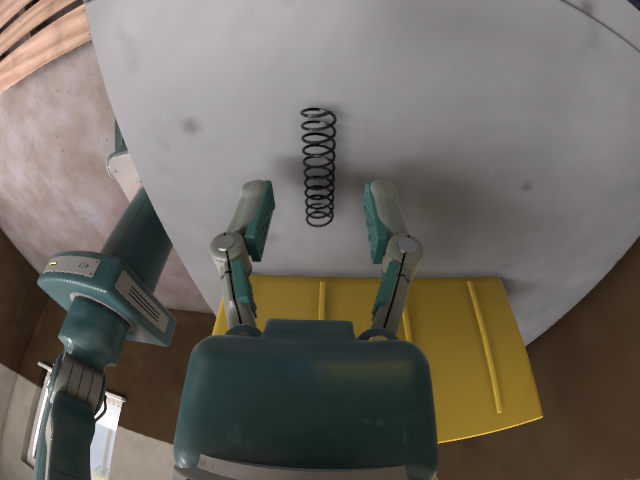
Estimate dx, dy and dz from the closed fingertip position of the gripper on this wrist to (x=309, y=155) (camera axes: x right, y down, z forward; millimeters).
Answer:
(-4, -23, 3)

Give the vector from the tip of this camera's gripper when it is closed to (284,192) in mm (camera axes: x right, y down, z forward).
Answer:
(-19, -13, 38)

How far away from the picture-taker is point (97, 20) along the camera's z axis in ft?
0.251

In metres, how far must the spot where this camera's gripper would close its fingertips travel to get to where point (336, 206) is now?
0.046

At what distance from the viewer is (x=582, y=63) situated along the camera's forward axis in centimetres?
8.0

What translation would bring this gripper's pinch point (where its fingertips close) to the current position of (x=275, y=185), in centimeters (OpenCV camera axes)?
(-2.4, -1.6, 3.5)

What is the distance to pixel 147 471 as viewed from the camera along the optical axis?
132.0 centimetres

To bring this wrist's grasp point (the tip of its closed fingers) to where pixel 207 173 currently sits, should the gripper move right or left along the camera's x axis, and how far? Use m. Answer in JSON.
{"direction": "left", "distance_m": 0.062}

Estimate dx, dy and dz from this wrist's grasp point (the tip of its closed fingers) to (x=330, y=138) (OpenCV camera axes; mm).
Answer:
(5, -30, -2)

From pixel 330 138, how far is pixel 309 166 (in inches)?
0.67

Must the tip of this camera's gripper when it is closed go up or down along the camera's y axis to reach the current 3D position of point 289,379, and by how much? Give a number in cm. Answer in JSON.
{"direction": "down", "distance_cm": 4.2}

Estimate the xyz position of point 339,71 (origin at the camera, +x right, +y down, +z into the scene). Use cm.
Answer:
(0.8, -7.1, 10.7)

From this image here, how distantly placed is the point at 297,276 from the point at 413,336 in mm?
96

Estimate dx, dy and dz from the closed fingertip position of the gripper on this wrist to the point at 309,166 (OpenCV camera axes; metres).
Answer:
(-0.004, -0.020, 0.008)

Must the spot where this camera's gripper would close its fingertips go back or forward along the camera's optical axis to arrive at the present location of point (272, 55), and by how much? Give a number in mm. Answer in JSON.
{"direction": "back", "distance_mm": 18}

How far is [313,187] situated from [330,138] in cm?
2.8

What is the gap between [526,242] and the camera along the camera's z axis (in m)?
0.180

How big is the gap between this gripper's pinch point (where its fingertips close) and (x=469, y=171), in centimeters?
8.9

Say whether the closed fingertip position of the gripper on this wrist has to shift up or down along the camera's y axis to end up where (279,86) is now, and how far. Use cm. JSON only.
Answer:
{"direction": "up", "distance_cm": 5.3}
